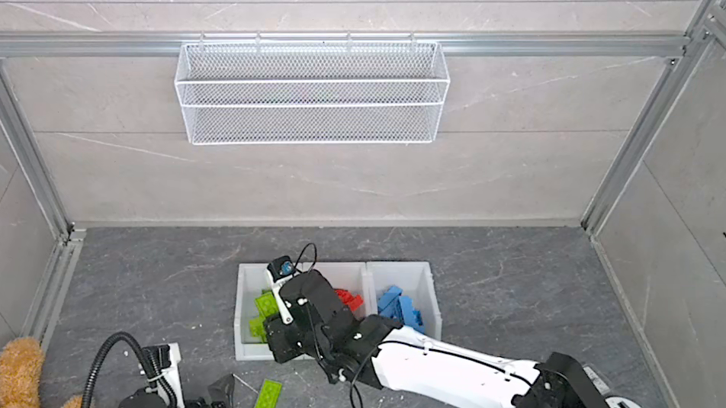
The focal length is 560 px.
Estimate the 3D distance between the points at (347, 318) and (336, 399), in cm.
30.0
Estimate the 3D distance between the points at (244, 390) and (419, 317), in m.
0.35
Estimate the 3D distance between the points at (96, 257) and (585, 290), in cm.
101.3
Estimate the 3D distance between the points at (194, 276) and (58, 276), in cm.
30.2
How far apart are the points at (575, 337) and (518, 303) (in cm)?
11.8
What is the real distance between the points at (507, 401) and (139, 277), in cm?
82.1
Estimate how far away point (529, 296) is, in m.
1.12
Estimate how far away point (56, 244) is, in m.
1.27
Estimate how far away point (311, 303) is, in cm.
68.6
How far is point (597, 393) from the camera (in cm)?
53.4
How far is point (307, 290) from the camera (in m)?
0.68
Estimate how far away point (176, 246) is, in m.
1.20
